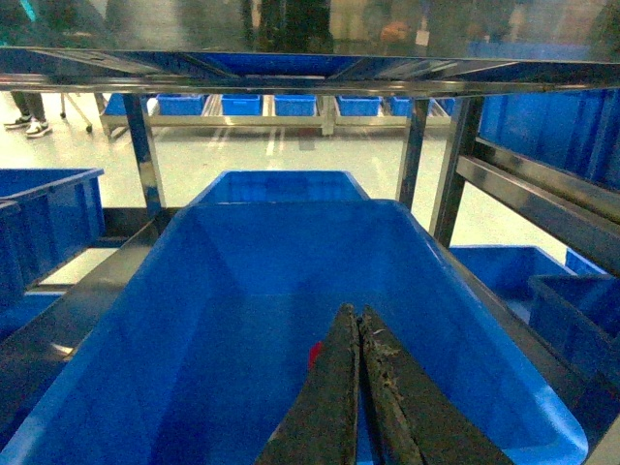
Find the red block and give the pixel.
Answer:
[314,355]

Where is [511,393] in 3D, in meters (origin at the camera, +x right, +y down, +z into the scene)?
(0.137, 0.106, 0.271)

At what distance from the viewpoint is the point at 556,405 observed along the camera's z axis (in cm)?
24.0

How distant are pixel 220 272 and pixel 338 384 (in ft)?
1.886

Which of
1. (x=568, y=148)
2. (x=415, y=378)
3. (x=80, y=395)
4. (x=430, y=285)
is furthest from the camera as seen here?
(x=568, y=148)

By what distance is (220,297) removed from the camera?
634 mm

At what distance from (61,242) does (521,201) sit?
0.956 m

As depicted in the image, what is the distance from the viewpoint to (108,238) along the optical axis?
1.012m

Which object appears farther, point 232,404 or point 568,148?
point 568,148

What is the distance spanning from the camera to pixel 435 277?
424 mm

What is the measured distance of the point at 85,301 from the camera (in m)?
0.651

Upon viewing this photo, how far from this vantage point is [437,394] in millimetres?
70

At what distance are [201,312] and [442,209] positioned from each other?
26.78 inches

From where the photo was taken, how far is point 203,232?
59.4 centimetres

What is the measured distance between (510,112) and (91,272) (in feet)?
3.092

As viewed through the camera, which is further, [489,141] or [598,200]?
[489,141]

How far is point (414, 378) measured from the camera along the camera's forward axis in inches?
2.86

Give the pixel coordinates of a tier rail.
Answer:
[290, 68]

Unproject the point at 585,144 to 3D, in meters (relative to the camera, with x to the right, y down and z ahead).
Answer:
(0.446, -0.161, 0.638)
